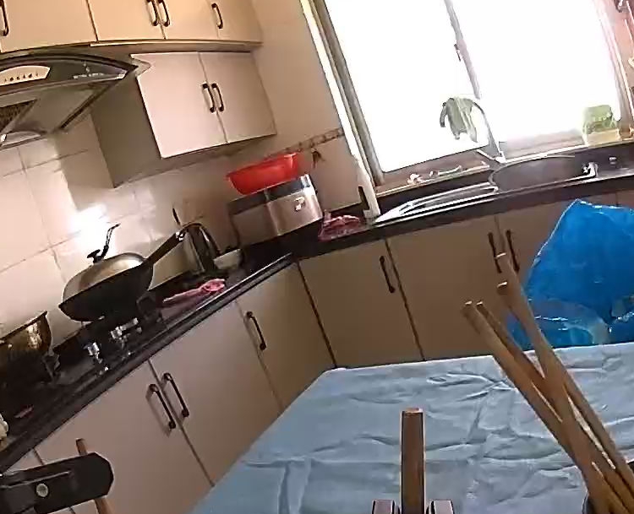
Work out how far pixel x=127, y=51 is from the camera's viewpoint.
Looks like 167.4 cm.
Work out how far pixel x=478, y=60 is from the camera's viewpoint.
Looks like 199.4 cm.
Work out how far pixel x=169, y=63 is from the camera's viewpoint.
Looks like 187.5 cm.
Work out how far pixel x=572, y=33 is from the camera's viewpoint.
Looks like 176.0 cm.
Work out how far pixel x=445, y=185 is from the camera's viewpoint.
Looks like 209.2 cm.
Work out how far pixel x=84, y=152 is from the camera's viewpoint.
Looks like 184.7 cm.
